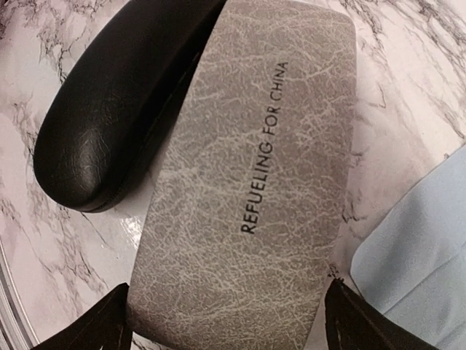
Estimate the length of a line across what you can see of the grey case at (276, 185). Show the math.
Real size ≈ 6.4 cm
Endpoints: (164, 156), (342, 203)
Size in pixels = √((342 - 164)² + (203 - 156)²) = 184 px
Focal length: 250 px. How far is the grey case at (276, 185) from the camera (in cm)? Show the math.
Distance from the camera = focal length · real size / size in pixels = 250 · 6.4 / 184 = 8.7 cm
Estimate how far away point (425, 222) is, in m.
0.104
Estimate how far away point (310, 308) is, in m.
0.071
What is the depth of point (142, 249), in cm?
8.0
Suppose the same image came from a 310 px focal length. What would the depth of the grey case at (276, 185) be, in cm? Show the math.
Distance from the camera = focal length · real size / size in pixels = 310 · 6.4 / 184 = 10.8 cm
